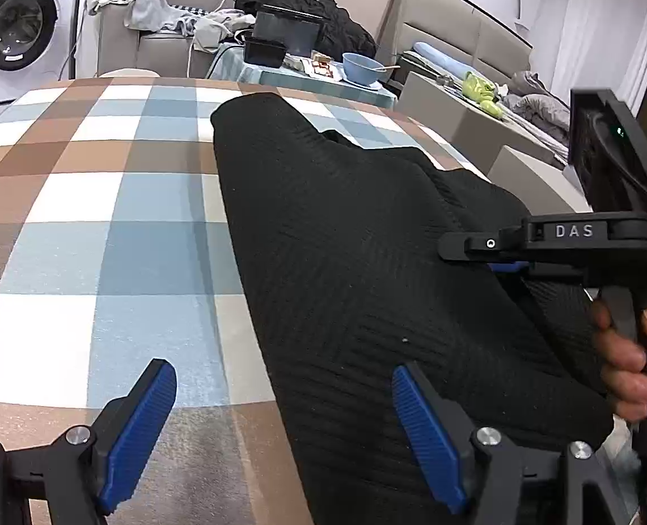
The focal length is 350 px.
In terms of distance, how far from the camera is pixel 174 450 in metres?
0.13

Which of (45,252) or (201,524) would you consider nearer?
(201,524)

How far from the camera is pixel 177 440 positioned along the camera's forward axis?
5.12 inches

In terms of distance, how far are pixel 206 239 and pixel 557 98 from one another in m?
3.22

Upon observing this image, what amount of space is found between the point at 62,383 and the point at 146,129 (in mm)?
296

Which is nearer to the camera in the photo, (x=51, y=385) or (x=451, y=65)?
(x=51, y=385)

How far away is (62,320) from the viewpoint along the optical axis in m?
0.15

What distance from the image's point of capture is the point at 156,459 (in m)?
0.12

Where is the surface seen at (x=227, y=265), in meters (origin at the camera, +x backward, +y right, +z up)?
(-0.219, -0.062, -0.002)

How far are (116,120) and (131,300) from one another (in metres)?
0.27

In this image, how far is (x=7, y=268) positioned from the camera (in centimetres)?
15.1

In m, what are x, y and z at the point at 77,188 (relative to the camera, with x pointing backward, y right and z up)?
(-0.226, -0.197, 0.063)

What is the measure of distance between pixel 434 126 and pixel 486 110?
20.3 centimetres

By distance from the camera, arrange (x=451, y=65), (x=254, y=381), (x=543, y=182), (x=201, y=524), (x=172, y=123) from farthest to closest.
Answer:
(x=451, y=65) > (x=543, y=182) > (x=172, y=123) > (x=254, y=381) > (x=201, y=524)

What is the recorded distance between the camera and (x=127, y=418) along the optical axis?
7.2cm

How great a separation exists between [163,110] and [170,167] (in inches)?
6.10

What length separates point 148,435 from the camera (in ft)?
0.26

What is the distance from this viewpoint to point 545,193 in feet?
1.65

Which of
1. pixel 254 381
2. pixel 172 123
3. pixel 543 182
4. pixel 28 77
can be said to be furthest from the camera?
pixel 28 77

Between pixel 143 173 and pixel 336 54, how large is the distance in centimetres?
164.2

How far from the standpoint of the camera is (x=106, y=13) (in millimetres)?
1169

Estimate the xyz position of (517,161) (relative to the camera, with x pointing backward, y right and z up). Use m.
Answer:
(-0.552, 0.361, 0.186)

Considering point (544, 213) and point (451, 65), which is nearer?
point (544, 213)
